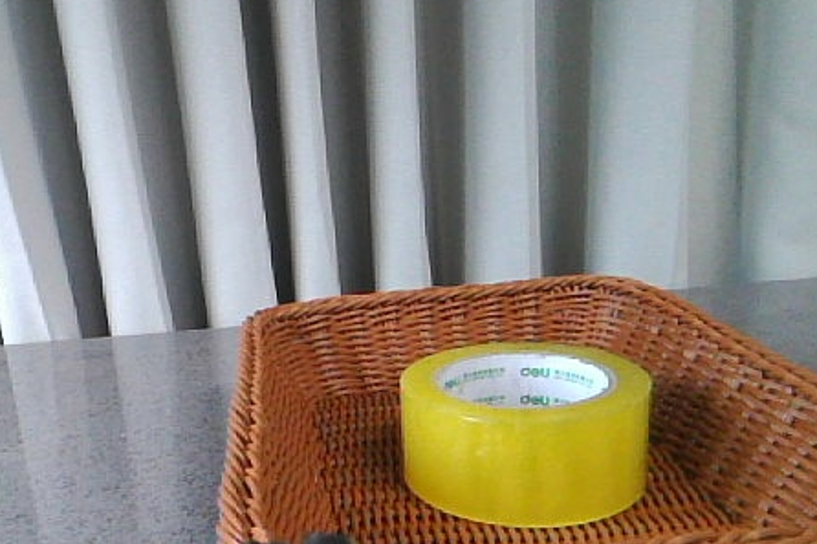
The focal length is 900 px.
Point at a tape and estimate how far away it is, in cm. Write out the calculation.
Position in the image: (524, 435)
Opposite edges: (403, 435), (647, 435)
Apparent span = 647 − 403 = 244 px
Real span ≈ 10.6 cm
Depth = focal length × real span / apparent span = 900 × 10.6 / 244 = 39.1 cm
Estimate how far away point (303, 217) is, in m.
0.764
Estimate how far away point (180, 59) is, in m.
0.733
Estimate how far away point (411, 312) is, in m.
0.560
